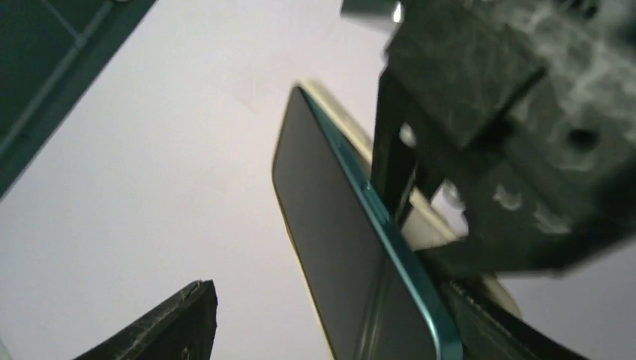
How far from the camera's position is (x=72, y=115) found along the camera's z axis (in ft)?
1.829

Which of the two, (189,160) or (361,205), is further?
(189,160)

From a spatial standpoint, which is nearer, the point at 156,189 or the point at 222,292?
the point at 222,292

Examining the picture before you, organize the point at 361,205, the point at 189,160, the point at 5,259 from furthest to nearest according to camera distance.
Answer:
the point at 5,259 → the point at 189,160 → the point at 361,205

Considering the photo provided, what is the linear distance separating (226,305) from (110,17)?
233.0 centimetres

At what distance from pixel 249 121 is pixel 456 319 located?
1.389ft

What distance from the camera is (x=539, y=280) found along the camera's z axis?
1.159 ft

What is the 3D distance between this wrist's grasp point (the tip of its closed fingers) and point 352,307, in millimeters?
30

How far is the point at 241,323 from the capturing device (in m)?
0.450

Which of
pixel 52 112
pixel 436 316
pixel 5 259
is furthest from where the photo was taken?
pixel 52 112

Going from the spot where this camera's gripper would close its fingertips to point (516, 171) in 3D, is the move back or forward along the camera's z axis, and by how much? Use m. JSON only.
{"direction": "back", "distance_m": 0.043}

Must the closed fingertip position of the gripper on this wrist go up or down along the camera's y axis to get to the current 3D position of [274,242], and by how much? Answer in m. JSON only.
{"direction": "down", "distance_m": 0.052}

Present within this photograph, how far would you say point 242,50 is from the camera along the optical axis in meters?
0.475

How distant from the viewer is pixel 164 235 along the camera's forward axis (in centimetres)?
49.1

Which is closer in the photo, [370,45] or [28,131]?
[370,45]

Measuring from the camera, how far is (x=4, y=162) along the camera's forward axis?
2.566 m

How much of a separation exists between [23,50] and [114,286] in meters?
2.476

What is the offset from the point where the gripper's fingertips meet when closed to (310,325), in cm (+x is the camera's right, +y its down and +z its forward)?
(-1.4, 15.8, 32.9)

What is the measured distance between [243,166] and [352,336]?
1.214 ft

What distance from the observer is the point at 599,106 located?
0.037 metres

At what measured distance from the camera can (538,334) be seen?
0.059m

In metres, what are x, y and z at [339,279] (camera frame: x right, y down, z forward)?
(0.008, 0.040, 0.129)

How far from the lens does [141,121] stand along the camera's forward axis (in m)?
0.514

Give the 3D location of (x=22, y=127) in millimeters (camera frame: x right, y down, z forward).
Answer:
(-2261, -396, 2449)

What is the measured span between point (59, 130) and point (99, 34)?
6.467ft

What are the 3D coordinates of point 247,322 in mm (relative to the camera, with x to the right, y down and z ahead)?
(-100, 198, 448)

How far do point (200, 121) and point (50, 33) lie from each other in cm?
244.1
